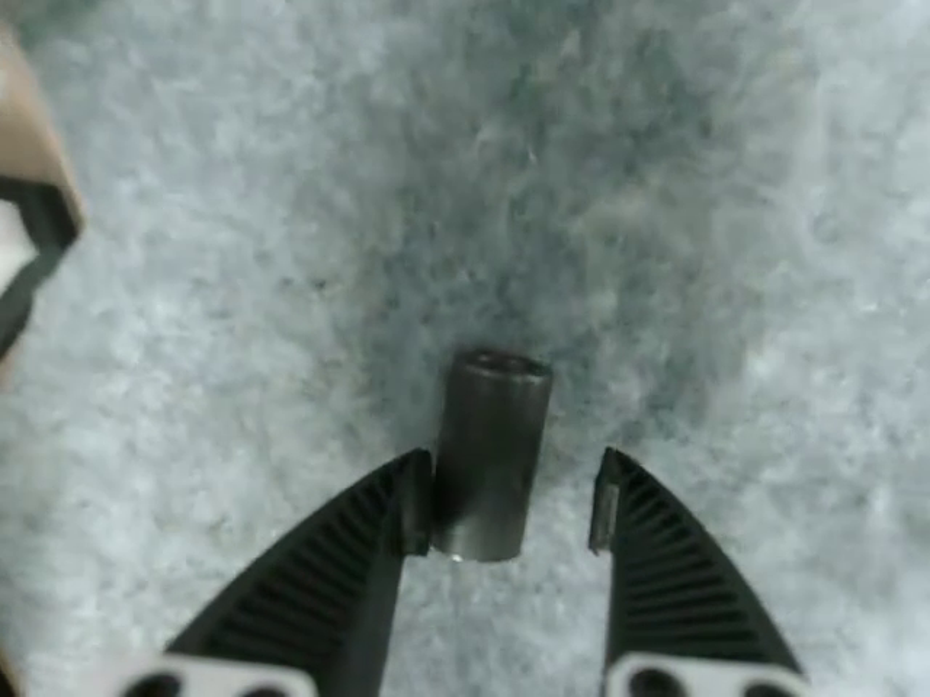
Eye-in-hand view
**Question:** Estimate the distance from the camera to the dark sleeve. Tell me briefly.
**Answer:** Looks like 110 millimeters.

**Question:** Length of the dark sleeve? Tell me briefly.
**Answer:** That's around 37 millimeters.

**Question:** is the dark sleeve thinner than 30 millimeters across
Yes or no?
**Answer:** Yes

